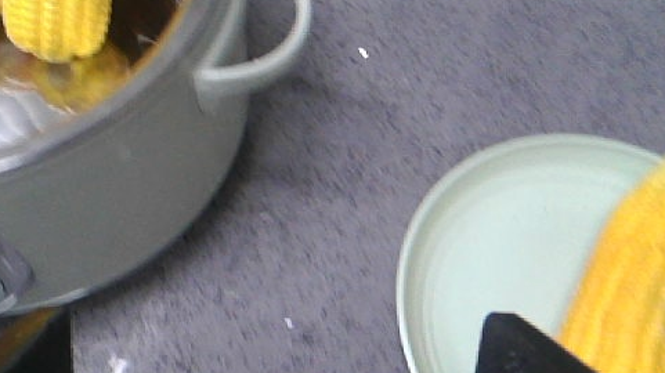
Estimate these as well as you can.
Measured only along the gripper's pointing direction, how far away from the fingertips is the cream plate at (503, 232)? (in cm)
22.5
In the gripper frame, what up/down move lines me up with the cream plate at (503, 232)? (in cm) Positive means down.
7.9
